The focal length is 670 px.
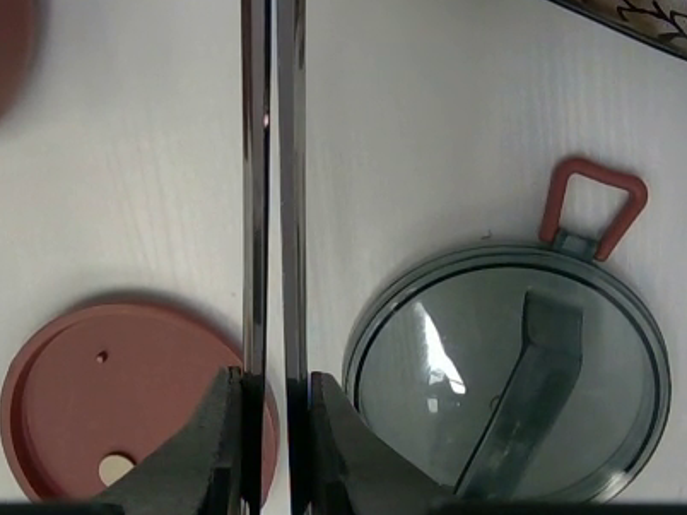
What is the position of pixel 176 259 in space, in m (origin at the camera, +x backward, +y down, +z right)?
(-0.313, 0.001, -0.079)

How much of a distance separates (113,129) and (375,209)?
0.123 metres

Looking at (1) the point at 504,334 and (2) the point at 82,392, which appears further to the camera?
(2) the point at 82,392

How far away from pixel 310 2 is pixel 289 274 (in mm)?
114

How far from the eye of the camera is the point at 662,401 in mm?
298

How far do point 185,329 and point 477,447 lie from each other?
0.143 metres

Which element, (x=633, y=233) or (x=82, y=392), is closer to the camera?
(x=633, y=233)

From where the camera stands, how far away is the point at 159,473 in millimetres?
84

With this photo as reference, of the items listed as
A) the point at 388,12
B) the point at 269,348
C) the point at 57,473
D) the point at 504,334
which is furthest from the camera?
the point at 57,473

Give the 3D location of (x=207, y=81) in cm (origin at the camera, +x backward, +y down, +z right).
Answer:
(-28.7, -7.5, -5.9)

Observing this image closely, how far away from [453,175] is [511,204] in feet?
0.090

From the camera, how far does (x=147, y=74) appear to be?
0.288m

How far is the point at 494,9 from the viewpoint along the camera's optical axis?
271mm

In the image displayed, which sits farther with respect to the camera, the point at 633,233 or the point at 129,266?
the point at 129,266

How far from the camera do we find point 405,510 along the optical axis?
7.2 cm

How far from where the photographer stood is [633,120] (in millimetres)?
278

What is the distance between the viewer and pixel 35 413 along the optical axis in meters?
0.334

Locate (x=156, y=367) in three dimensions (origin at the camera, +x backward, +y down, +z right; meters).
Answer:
(-0.325, 0.054, -0.093)

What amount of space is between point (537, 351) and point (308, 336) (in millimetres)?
106

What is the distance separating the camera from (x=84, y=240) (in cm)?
31.3

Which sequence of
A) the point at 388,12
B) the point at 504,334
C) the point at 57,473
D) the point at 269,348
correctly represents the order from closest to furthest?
the point at 388,12, the point at 504,334, the point at 269,348, the point at 57,473

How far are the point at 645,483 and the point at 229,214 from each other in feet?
0.772

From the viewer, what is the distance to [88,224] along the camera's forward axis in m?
0.311
